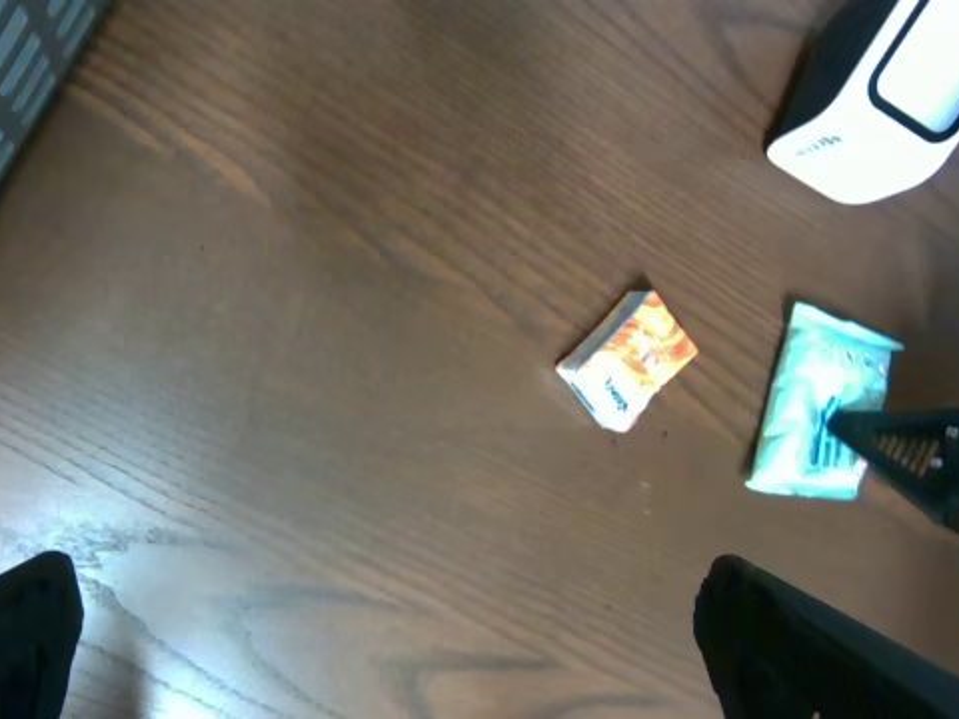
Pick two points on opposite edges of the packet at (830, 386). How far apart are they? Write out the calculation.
Real size ≈ 12.7 cm
Edges: (800, 495), (849, 322)
Apparent size = √((849 − 800)² + (495 − 322)²) = 180 px
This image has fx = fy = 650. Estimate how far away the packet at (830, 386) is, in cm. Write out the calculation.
Distance from the camera = focal length × real size ÷ apparent size = 650 × 12.7 ÷ 180 = 45.9 cm
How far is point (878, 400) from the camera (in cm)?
45.2
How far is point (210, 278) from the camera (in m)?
0.359
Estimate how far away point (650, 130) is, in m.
0.420
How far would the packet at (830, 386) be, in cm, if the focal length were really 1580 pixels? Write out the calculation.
Distance from the camera = focal length × real size ÷ apparent size = 1580 × 12.7 ÷ 180 = 111.5 cm
